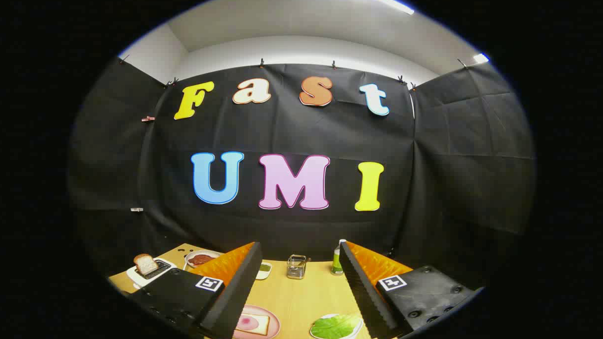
Tell me how far into the scene the small dish at (264,268) sits, measured from the camera. (Unit: centimeters) Just the number.
59.6
Now determine: the bowl at (201,258) or the surface at (313,110), which is farther from the camera?
surface at (313,110)
How far does the surface at (184,122) lie from the point of view of this shot? (Unit: centimeters) Just the number.
81.4
